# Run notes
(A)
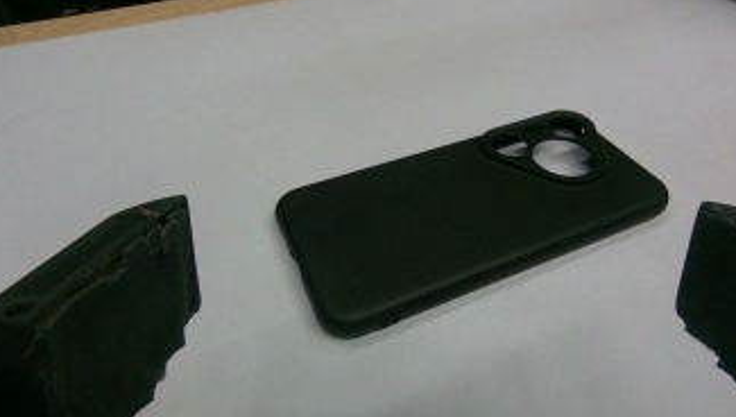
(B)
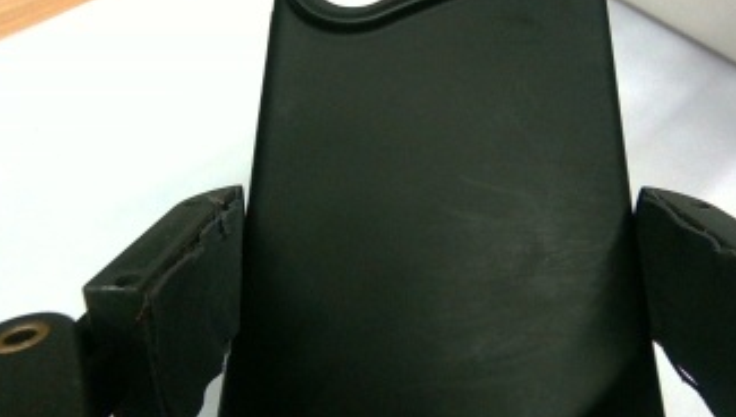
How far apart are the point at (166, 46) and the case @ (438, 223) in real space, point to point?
~10.7 inches
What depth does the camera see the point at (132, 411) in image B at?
~2.5 inches
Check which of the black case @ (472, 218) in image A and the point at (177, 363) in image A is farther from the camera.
the black case @ (472, 218) in image A
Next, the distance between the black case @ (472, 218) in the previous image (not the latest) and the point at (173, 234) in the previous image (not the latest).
~5.5 inches
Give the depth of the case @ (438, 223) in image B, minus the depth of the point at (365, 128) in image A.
-7.0 inches
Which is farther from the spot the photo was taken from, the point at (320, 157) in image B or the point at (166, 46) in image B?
the point at (166, 46) in image B
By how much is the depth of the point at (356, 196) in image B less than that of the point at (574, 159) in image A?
5.6 inches
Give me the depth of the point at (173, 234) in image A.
~3.2 inches
